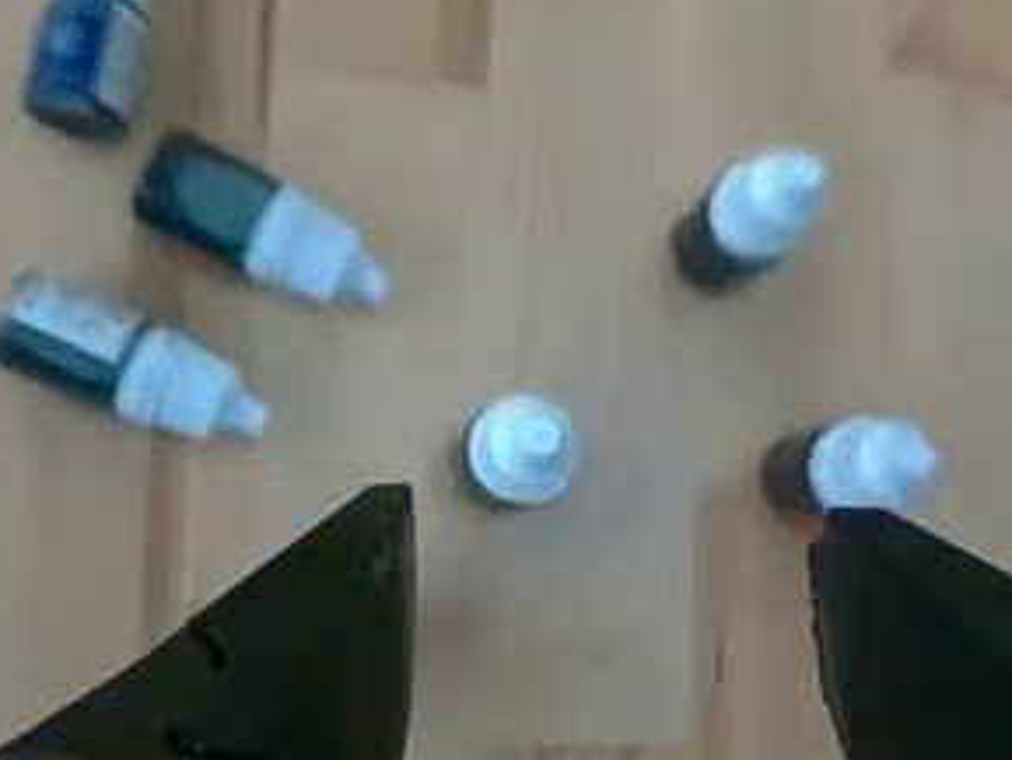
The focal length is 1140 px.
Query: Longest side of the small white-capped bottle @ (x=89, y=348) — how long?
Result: 4.8 centimeters
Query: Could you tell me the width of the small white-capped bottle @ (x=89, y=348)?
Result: 1.7 centimeters
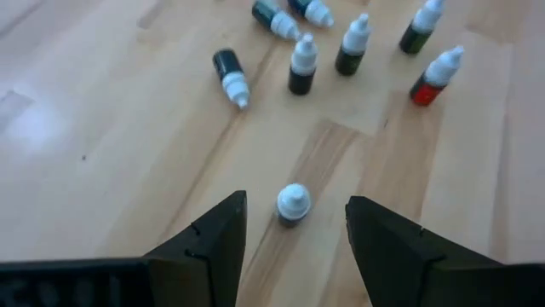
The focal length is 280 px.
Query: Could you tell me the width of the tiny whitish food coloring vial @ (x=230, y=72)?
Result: 1.6 centimeters
